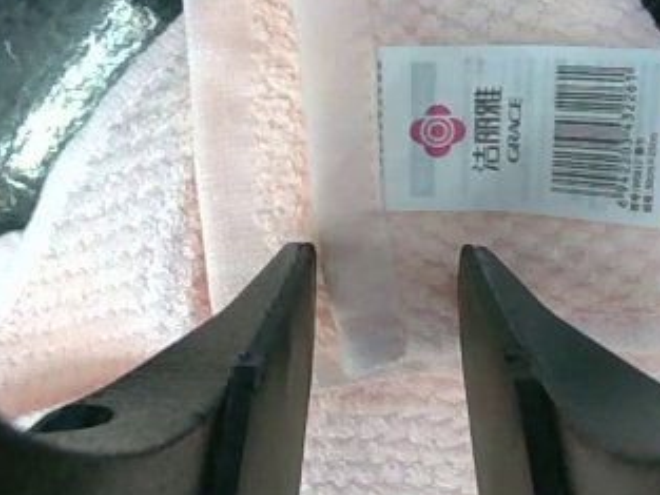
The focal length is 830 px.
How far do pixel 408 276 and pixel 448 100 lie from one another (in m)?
0.033

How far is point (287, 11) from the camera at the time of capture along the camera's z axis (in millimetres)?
143

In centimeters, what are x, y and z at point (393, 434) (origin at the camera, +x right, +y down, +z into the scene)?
(1.3, 3.6, 16.6)

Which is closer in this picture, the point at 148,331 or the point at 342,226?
the point at 342,226

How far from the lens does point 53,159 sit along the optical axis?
18.2cm

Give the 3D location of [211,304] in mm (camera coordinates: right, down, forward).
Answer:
(-23, 11, 166)

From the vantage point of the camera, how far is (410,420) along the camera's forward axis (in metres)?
0.164

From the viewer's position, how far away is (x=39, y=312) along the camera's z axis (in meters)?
0.178

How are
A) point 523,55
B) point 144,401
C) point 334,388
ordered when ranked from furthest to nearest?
point 334,388
point 523,55
point 144,401

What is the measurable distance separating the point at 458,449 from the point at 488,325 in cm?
6.3

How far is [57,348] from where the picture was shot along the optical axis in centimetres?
18.0

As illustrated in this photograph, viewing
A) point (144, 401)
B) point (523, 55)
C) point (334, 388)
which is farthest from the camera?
point (334, 388)

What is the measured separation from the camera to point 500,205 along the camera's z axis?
0.144 metres

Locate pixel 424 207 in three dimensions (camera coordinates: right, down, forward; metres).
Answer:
(0.017, -0.007, 0.146)

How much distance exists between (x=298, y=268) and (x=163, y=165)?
42 mm

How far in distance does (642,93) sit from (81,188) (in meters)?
0.107

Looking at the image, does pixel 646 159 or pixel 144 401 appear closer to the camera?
pixel 144 401

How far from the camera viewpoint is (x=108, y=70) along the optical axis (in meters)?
0.174

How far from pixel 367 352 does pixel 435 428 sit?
2.3cm

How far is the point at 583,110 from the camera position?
0.135m

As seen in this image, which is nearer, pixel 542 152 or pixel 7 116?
pixel 542 152

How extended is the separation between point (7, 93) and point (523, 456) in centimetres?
14.4

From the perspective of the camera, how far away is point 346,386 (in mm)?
163
